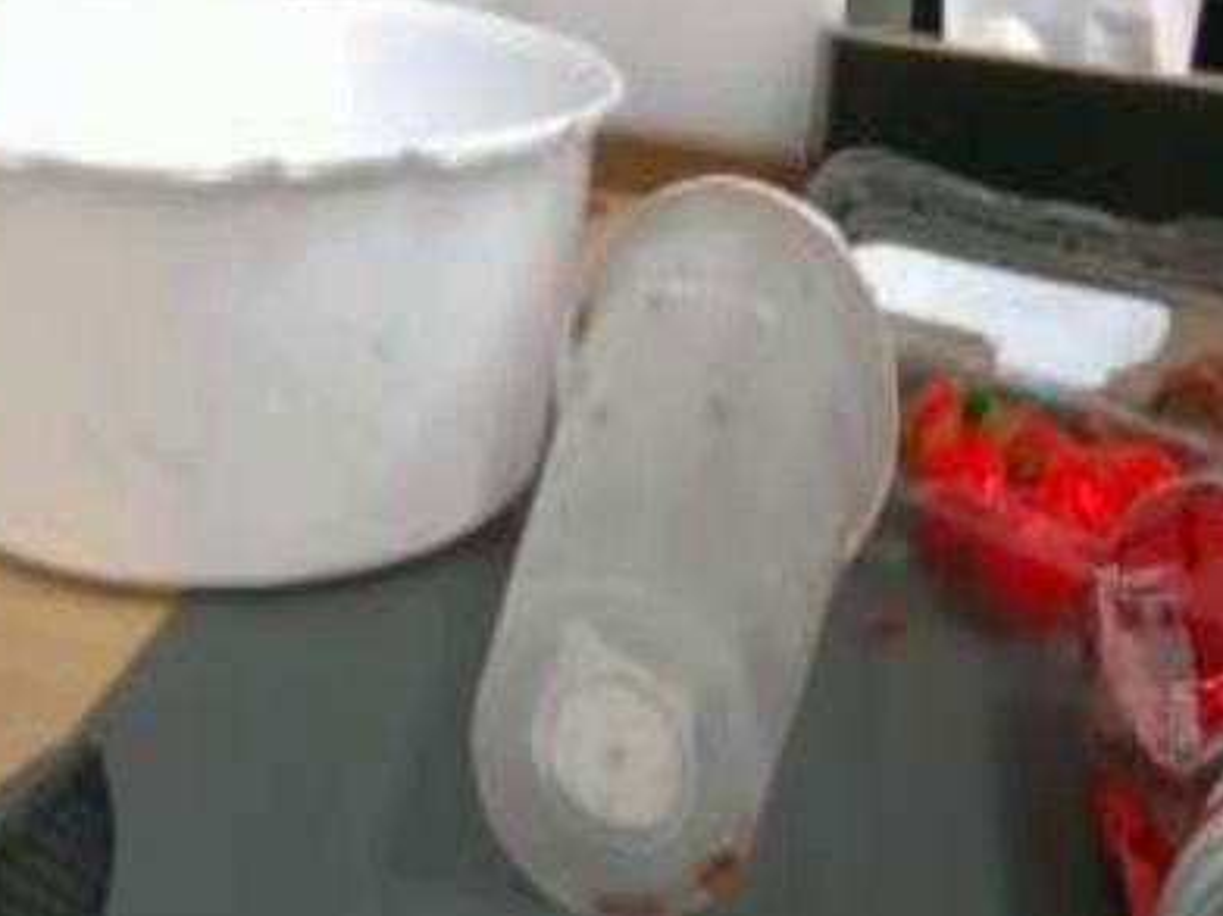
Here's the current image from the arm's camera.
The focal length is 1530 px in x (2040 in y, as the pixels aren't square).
The span of the frosted cup from edge to edge is sixty-nine millimetres.
From where the picture was taken, the frosted cup is about three hundred twenty-seven millimetres away.
